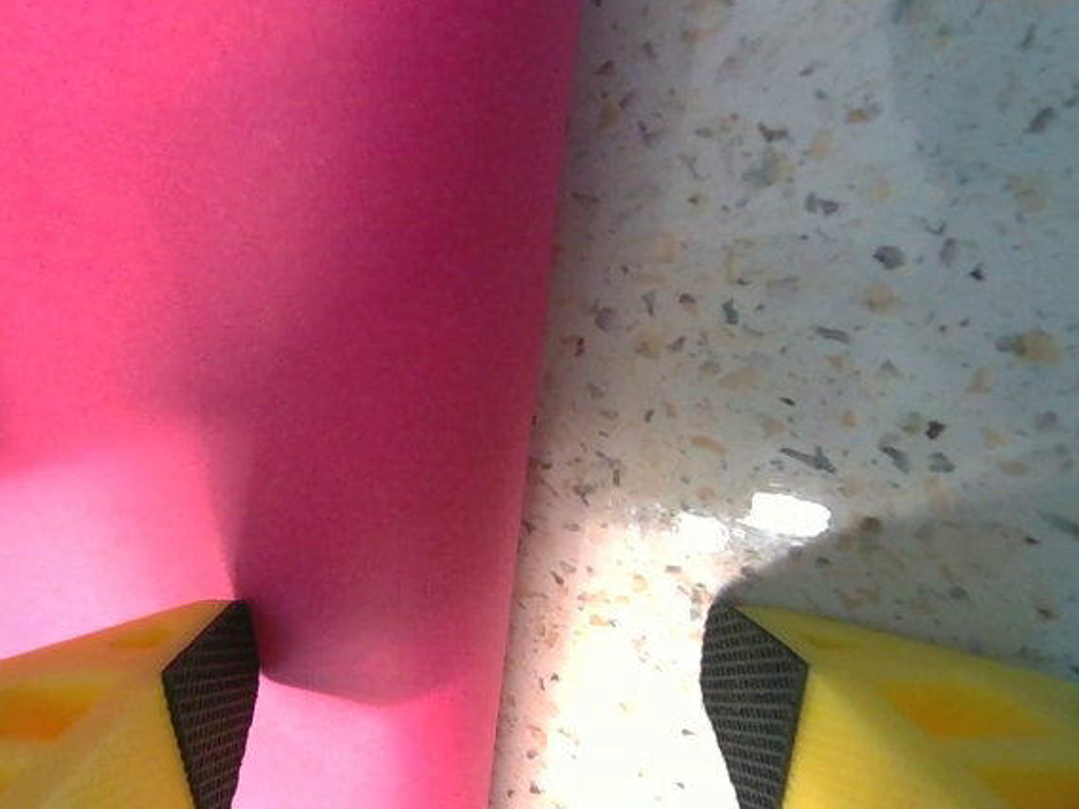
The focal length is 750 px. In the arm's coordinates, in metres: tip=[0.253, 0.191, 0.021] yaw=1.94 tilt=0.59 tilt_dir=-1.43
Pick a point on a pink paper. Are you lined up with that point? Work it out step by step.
Pink paper: pixel (211, 162)
Spot straight below the gripper: (485, 637)
Error right in the image: about -0.017 m
Error up in the image: about 0.059 m
Image right, in the arm's axes = (cos(yaw), sin(yaw)) = (cos(1.94), sin(1.94)) = (-0.361, 0.933)
Image up, in the arm's axes = (-sin(yaw), cos(yaw)) = (-0.933, -0.361)
Move = error right * image right + error up * image up = -0.017 * (-0.361, 0.933) + 0.059 * (-0.933, -0.361) = (-0.049, -0.037) m
New position = tip + move = (0.253, 0.191) + (-0.049, -0.037) = (0.204, 0.154) m
Length of the move = sqrt((-0.049)^2 + (-0.037)^2) = 0.061 m
Lined up (within 0.02 m)? 0.061 >= 0.02, so no
